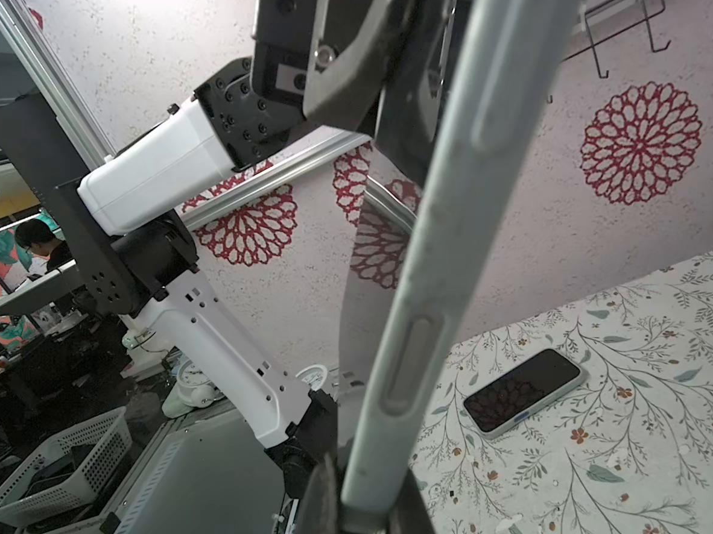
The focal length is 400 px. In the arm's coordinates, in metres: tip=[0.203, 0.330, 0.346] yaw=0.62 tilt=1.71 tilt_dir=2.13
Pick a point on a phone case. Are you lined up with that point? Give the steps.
Phone case: at (448, 221)
Where the gripper would land if it went straight down: below the picture
Gap right in the picture ~ 0.036 m
Gap up in the picture ~ -0.025 m, ignoring height (the point only appears above the landing spot because of the viewpoint)
Picture right, in the arm's axes = (cos(yaw), sin(yaw)) = (cos(0.62), sin(0.62)) = (0.814, 0.581)
Picture up, in the arm's axes = (-sin(yaw), cos(yaw)) = (-0.581, 0.814)
Move = gap right * picture right + gap up * picture up = 0.036 * (0.814, 0.581) + (-0.025) * (-0.581, 0.814) = (0.044, 0.001) m
New position = tip + move = (0.203, 0.330) + (0.044, 0.001) = (0.247, 0.331) m
Length of the move = sqrt(0.044**2 + 0.001**2) = 0.044 m
Lined up (within 0.02 m)? 0.044 >= 0.02, so no
